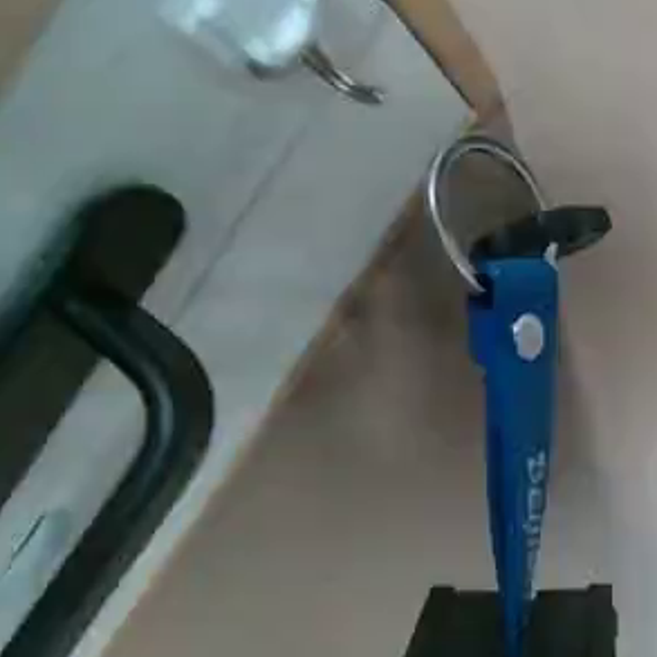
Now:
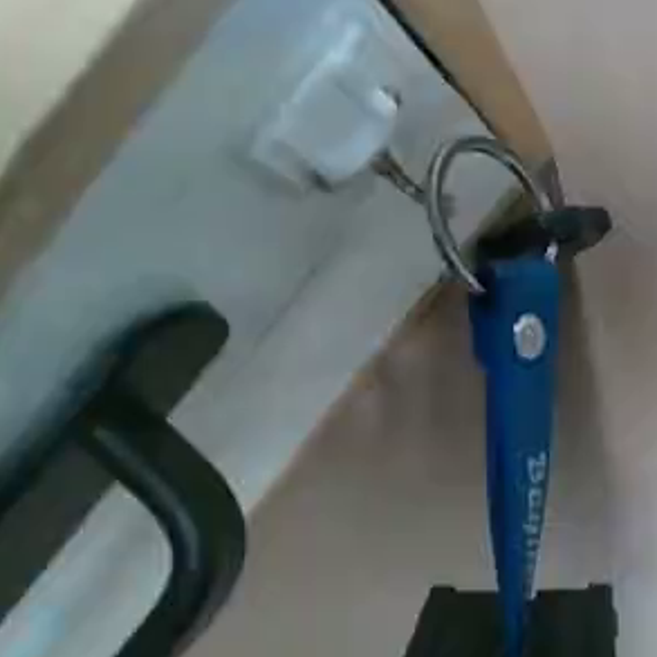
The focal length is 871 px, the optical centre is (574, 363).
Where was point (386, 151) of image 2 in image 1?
[315, 44]
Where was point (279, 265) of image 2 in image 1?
[228, 162]
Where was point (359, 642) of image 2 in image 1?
[351, 575]
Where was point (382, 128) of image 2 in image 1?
[306, 16]
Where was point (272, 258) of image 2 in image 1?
[220, 153]
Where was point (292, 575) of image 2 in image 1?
[281, 516]
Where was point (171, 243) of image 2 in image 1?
[120, 115]
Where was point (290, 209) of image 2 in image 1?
[231, 100]
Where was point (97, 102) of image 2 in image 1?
out of view
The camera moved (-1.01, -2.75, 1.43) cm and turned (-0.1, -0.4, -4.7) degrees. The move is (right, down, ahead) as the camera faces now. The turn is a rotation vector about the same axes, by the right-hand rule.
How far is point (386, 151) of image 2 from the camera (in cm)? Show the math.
Same point in image 1: (315, 44)
Lens distortion: small
Without the rotation = (315, 44) rotated by (0.1, 0.4, 4.7) degrees = (348, 23)
Parallax in y = 23 - 151 = -128 px
Pixels from centre = 23 - 363 = -340 px
Depth = (focal length * move down - pixels from centre * move ahead) / parallax = (871 * (-2.75) - (-340) * 1.43) / (-128) = (-2395.25 - (-486.2)) / (-128) = -1909.05 / (-128) = 14.9 cm
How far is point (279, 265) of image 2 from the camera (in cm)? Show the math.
Same point in image 1: (228, 162)
Lens distortion: small
Without the rotation = (228, 162) rotated by (0.1, 0.4, 4.7) degrees = (252, 134)
Parallax in y = 134 - 265 = -131 px
Pixels from centre = 134 - 363 = -229 px
Depth = (focal length * move down - pixels from centre * move ahead) / parallax = (871 * (-2.75) - (-229) * 1.43) / (-131) = (-2395.25 - (-327.47)) / (-131) = -2067.78 / (-131) = 15.8 cm
